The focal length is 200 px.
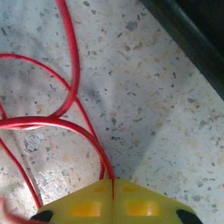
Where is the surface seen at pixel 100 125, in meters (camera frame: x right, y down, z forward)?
(-0.005, 0.006, 0.092)

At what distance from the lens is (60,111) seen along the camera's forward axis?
0.09 meters

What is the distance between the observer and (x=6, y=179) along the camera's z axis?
97 millimetres

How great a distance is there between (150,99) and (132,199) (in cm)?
4.4

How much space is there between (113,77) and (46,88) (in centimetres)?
3.2

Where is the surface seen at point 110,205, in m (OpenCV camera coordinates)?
(-0.001, 0.032, 0.066)

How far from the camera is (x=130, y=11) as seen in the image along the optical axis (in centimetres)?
8.7

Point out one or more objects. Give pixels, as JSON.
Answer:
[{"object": "red cables", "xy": [25, 124]}]

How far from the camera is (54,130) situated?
9.3cm

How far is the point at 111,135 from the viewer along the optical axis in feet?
0.30

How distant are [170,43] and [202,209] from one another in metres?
0.08

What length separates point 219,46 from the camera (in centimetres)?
5.4

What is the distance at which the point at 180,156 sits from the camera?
0.09 m

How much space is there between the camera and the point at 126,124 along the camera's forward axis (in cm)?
9.1

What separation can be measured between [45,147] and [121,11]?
0.07 meters
